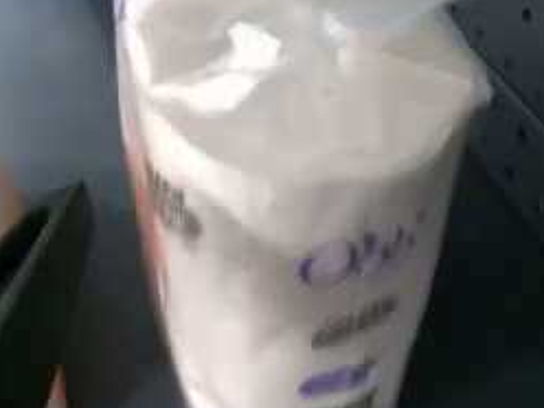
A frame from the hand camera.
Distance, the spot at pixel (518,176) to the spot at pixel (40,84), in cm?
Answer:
approximately 25.6 centimeters
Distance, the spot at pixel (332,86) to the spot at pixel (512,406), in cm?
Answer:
approximately 17.7 centimeters
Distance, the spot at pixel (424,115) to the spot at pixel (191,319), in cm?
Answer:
approximately 7.9 centimeters
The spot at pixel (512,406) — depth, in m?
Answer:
approximately 0.264 meters
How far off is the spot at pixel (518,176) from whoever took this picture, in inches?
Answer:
approximately 13.3 inches
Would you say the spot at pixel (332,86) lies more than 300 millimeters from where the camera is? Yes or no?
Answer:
no
